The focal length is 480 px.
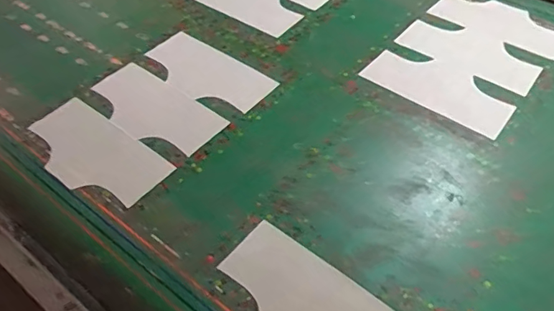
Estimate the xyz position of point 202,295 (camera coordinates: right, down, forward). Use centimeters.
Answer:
(-11.2, 21.2, 72.0)

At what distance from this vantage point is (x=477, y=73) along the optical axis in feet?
3.344

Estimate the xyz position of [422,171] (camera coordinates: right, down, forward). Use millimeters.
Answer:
(264, 30, 864)

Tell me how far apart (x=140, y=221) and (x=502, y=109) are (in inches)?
28.71

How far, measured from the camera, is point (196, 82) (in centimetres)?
103.0

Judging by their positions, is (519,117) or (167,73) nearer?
(519,117)

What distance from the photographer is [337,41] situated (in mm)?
1101

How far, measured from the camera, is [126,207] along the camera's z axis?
0.826 m

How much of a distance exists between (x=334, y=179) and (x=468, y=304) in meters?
0.297

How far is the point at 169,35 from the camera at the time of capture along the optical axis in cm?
114.7

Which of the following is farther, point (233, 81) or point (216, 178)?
point (233, 81)

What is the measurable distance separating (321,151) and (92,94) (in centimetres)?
49.8

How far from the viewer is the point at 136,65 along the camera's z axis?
1.064 meters

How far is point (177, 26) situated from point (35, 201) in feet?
1.768

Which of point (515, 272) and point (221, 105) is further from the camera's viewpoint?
point (221, 105)

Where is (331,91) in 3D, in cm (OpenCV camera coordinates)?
(11.4, -13.3, 99.8)

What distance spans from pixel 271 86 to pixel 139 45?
35.8 centimetres

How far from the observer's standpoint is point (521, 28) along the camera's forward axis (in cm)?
111.5

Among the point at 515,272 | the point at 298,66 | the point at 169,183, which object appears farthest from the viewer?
the point at 298,66

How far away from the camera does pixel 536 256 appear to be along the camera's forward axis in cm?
75.1

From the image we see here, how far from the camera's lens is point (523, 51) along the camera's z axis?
1066 millimetres

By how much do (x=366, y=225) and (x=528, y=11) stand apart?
749 mm

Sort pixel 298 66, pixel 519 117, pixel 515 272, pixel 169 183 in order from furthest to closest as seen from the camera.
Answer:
pixel 298 66 → pixel 519 117 → pixel 169 183 → pixel 515 272
